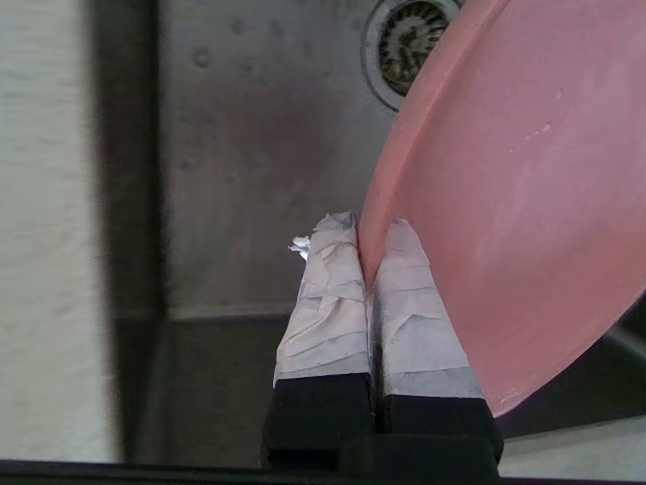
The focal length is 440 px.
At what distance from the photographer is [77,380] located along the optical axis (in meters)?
0.203

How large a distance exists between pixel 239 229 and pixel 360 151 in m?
0.143

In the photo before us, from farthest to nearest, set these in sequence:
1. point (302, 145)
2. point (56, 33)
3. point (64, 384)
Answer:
point (302, 145) → point (64, 384) → point (56, 33)

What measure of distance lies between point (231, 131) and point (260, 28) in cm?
9.1

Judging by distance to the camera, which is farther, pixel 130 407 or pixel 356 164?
pixel 356 164

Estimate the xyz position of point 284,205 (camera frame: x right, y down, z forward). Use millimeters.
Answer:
(-39, -36, 432)

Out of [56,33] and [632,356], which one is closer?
[56,33]

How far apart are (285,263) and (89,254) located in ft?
0.905

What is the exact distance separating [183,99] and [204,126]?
0.028m

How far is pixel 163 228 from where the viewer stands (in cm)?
39.7

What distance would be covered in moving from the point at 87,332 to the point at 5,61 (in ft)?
0.374

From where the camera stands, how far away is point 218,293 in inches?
17.03

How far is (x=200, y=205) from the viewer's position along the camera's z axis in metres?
0.406

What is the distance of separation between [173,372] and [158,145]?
0.193 m

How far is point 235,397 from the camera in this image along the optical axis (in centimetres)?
33.0

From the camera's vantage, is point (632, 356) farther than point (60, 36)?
Yes

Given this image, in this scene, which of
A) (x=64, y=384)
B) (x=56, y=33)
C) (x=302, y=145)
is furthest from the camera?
(x=302, y=145)

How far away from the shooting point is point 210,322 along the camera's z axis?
428 mm

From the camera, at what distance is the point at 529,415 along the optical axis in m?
0.352

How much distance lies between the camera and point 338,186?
44.5 centimetres

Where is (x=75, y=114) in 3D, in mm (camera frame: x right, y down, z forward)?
(-94, -48, 163)

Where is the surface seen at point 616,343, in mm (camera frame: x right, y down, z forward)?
(309, 107, 462)

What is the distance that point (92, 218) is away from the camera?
176 mm
